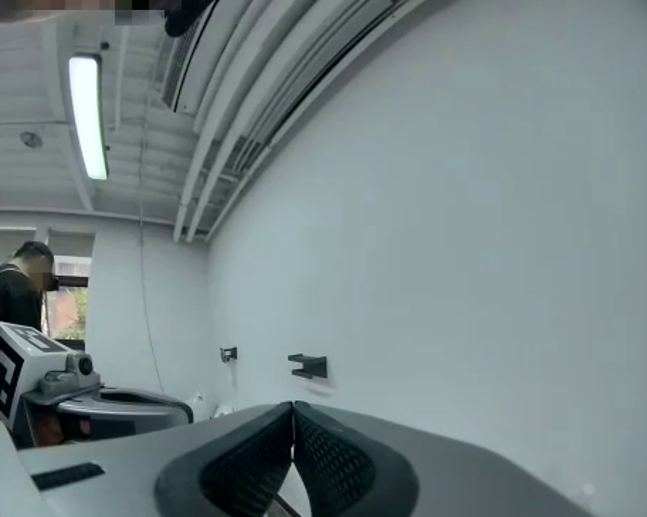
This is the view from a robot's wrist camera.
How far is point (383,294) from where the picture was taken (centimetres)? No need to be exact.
70 cm
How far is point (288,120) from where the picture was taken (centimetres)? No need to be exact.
123 cm
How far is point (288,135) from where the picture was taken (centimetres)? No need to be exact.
141 cm
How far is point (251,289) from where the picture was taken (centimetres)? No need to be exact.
148 cm
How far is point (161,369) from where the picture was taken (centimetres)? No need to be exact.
185 cm
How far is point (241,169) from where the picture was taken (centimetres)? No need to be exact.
171 cm
